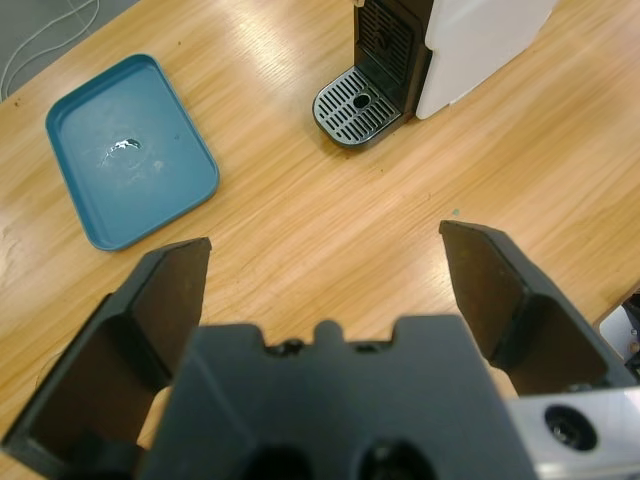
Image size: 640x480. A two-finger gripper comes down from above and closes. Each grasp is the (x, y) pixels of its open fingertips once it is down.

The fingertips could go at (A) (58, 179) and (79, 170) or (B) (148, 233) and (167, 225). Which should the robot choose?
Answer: A

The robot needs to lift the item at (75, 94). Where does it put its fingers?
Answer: [[177, 120], [196, 109]]

